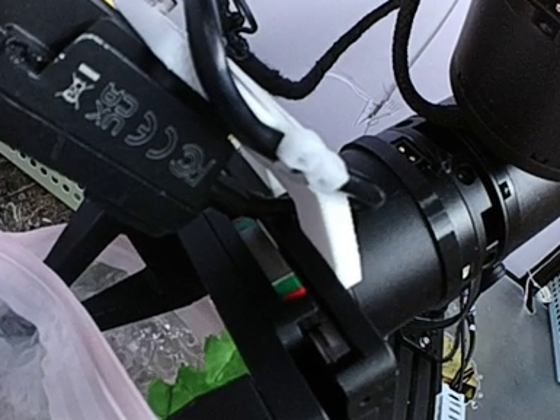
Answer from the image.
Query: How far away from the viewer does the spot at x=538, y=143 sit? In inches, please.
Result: roughly 4.5 inches
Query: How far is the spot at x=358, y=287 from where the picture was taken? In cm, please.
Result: roughly 12.7 centimeters
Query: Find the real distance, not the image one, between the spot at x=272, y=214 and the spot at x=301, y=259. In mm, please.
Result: roughly 15 millimeters
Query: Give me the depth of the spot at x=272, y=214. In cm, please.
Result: roughly 12.8 centimeters
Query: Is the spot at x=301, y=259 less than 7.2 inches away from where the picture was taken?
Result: yes
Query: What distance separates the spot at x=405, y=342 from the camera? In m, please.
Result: roughly 0.566 meters
